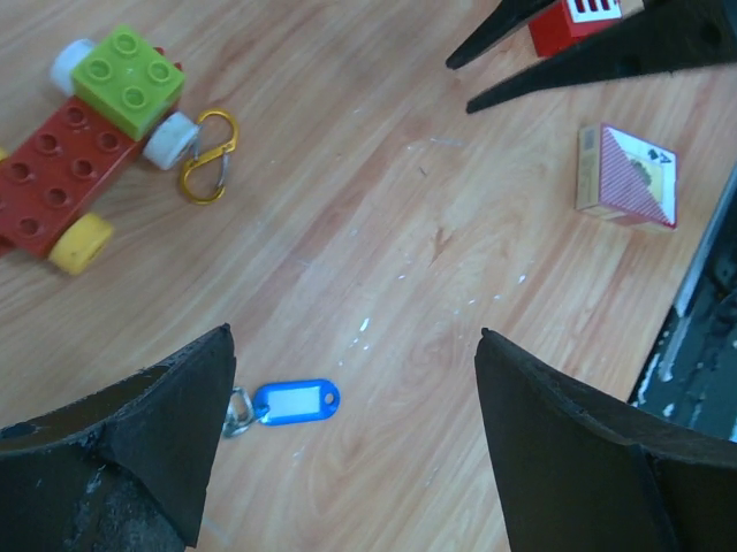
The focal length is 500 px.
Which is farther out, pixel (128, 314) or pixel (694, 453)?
Pixel (128, 314)
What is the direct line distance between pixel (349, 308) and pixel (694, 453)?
Approximately 0.229m
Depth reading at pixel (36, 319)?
Approximately 0.218m
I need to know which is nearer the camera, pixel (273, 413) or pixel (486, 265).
Pixel (273, 413)
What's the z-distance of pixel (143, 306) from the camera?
Approximately 0.239m
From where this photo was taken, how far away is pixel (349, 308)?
Approximately 0.288m
